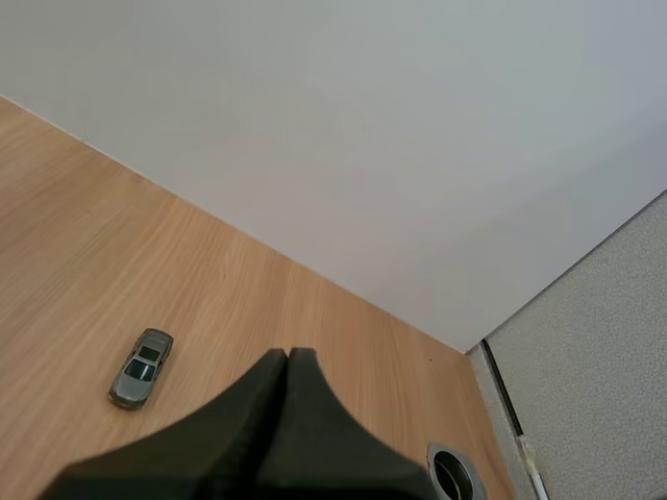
**From this vantage point, how far off is pixel (x=94, y=228)?**
387 millimeters.

**How far back from the lens is pixel (x=507, y=19)?**
380 millimeters.

**Along the viewing direction, how far away is pixel (x=378, y=151)?**
460 millimeters.

**Estimate how far pixel (x=507, y=19) lies from pixel (x=635, y=116) in the physical scene.**
184 millimeters.

**Which sits closer to the camera, pixel (x=435, y=169) or pixel (x=522, y=293), in this frame?**
Pixel (x=435, y=169).

**pixel (x=635, y=116) further from lens than pixel (x=473, y=332)**
No.

**What's the 3D distance pixel (x=522, y=293) to pixel (x=94, y=228)?**
544 millimeters.

**How long would a straight line from pixel (x=473, y=332) to pixel (x=378, y=151) be?**
335 millimeters.

